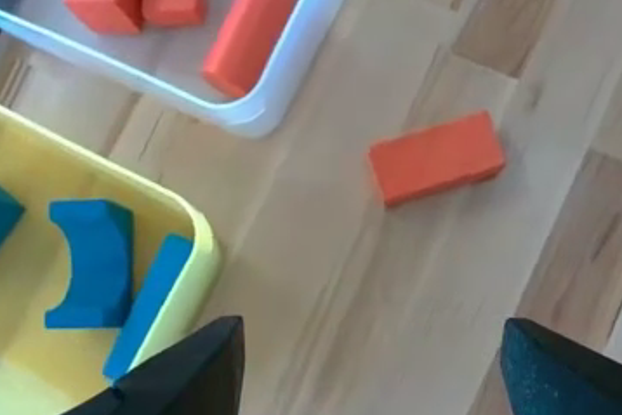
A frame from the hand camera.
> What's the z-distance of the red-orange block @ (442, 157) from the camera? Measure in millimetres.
265 millimetres
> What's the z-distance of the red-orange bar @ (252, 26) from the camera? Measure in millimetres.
264 millimetres
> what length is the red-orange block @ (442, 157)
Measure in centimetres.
6.0 centimetres
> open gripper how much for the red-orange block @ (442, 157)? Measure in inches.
1.2 inches
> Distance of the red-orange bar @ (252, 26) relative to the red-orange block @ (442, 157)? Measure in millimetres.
108 millimetres
